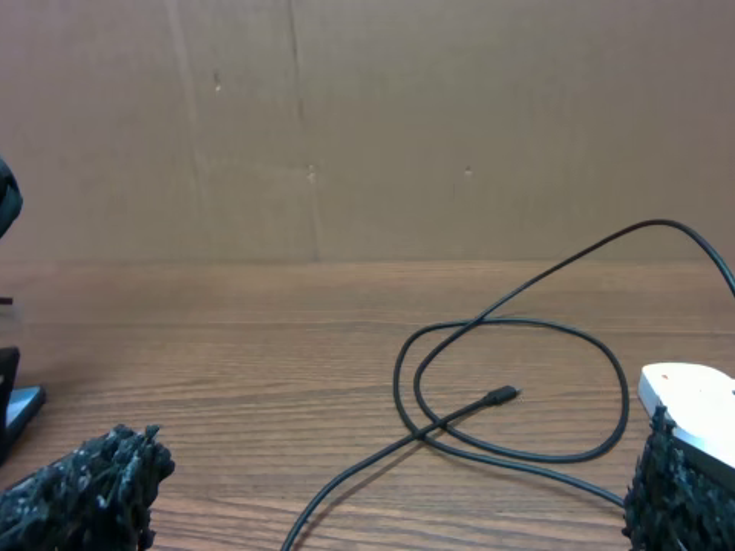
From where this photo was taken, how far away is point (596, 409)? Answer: Roughly 35.9 centimeters.
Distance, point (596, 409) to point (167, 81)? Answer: Somewhere around 57.7 centimeters.
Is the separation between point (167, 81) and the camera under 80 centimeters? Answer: yes
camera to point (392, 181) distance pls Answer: The depth is 60.3 centimeters.
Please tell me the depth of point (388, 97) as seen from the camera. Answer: The camera is 56.4 centimeters from point (388, 97).
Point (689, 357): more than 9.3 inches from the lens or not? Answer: yes
